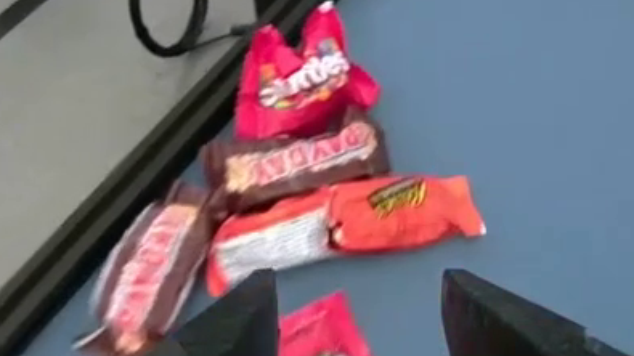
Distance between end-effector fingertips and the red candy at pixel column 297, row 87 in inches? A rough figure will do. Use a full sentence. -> From the end effector fingertips to the red candy at pixel column 297, row 87 it is 7 inches.
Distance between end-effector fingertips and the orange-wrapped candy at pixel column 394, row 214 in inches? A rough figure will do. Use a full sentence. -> From the end effector fingertips to the orange-wrapped candy at pixel column 394, row 214 it is 5 inches.
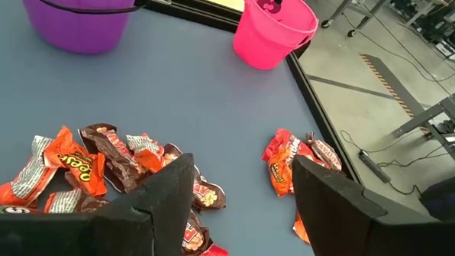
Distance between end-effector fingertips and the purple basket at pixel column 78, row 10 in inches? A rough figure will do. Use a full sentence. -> From the end effector fingertips to the purple basket at pixel column 78, row 10 it is 11 inches.
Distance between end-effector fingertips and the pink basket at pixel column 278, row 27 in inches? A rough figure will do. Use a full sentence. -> From the end effector fingertips to the pink basket at pixel column 278, row 27 it is 14 inches.
